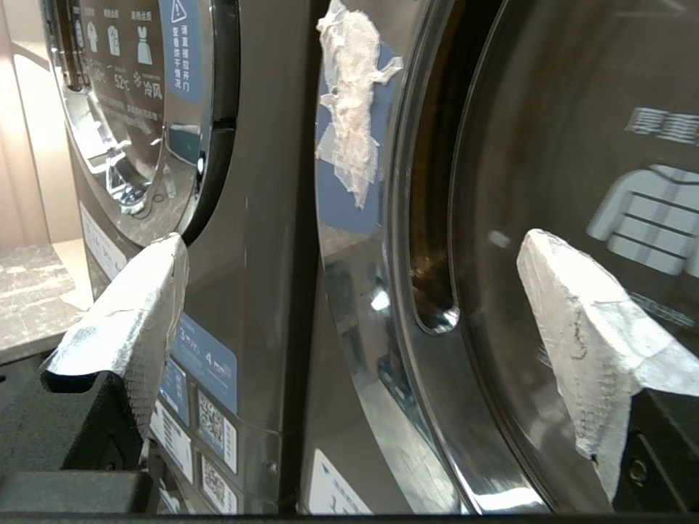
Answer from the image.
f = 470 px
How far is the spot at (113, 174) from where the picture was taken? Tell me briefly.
64.7 cm from the camera.
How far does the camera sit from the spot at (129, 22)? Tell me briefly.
51.4 cm, roughly.
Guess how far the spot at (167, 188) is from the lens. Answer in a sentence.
Its depth is about 50.0 cm.
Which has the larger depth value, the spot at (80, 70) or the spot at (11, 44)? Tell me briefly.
Looks like the spot at (11, 44).
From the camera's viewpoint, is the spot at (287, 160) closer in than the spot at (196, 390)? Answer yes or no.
yes
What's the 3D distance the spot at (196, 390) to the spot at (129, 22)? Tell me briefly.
Roughly 44.5 cm.
